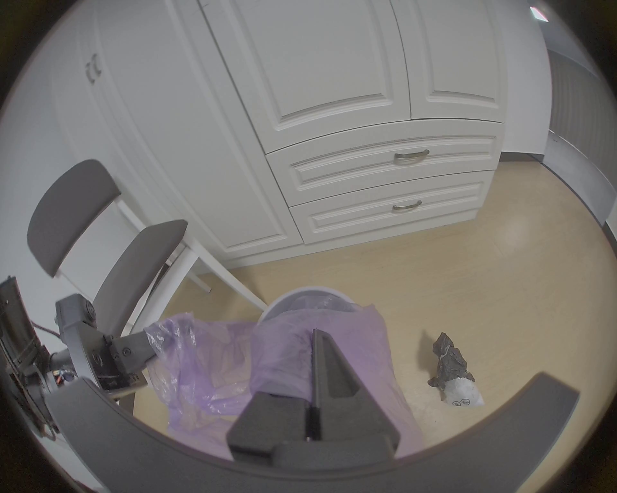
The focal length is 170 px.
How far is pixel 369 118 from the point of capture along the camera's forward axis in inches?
13.12

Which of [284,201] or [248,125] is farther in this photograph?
[284,201]

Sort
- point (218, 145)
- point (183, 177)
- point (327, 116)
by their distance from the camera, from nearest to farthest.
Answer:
point (327, 116), point (218, 145), point (183, 177)

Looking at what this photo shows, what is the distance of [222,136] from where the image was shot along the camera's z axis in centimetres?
35.4

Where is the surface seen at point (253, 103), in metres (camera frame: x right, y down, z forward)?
(-0.130, -0.337, 0.303)

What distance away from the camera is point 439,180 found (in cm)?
44.1

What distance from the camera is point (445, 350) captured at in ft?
0.90

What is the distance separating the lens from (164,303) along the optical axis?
0.27 meters

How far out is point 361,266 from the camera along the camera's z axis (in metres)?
0.61

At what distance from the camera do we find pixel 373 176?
0.45m

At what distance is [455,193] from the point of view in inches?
18.47

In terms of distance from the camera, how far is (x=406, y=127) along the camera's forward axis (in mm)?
336

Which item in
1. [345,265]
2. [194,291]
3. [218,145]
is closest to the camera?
[218,145]

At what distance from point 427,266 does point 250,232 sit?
67.1cm

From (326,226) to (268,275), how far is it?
337 millimetres

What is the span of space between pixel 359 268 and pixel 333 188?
0.31 meters

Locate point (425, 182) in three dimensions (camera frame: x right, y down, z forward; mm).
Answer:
(380, -211, 450)

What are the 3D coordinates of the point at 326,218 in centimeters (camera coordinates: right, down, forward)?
(6.1, -10.0, 56.8)

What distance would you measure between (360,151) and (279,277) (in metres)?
0.55

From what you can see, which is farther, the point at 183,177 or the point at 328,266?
the point at 328,266

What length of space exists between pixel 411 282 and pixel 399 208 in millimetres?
258

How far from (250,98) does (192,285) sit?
3.075 feet

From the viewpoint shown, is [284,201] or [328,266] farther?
[328,266]
